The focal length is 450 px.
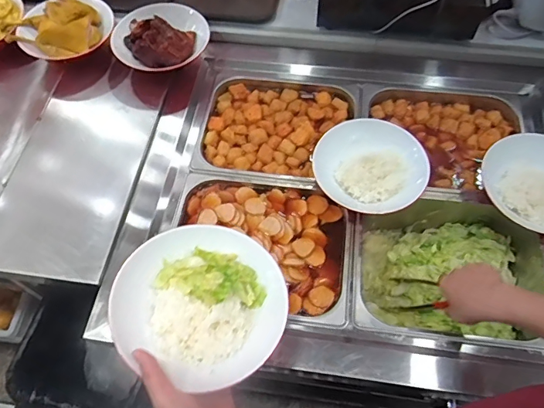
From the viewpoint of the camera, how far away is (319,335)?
69.6 centimetres

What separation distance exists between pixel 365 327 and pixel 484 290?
0.188 meters

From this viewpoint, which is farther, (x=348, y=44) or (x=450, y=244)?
(x=348, y=44)

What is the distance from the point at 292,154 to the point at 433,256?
0.332m

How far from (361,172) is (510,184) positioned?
263mm

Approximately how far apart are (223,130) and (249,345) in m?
0.525

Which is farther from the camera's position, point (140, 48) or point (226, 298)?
point (140, 48)

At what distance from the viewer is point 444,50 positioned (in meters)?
0.985

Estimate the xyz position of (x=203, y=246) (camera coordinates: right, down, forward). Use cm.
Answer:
(-8.6, 5.4, 56.8)

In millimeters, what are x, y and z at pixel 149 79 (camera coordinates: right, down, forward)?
(-252, -256, 925)

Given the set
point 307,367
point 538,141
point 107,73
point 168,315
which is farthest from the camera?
point 107,73

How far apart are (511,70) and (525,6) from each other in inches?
5.20

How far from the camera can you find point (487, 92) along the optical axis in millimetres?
964

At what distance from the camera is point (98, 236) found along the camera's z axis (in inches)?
30.23

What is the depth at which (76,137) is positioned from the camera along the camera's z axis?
7.237ft

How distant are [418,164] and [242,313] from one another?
43.0cm

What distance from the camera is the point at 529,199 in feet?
2.536

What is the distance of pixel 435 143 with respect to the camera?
0.923 meters

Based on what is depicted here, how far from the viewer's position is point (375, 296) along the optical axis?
0.844 metres

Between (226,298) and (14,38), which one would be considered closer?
(226,298)

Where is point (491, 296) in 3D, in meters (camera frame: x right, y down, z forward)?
(0.290, 0.122, 0.594)

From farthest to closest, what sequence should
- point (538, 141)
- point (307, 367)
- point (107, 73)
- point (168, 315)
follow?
point (107, 73), point (538, 141), point (307, 367), point (168, 315)

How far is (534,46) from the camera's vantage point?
975 mm
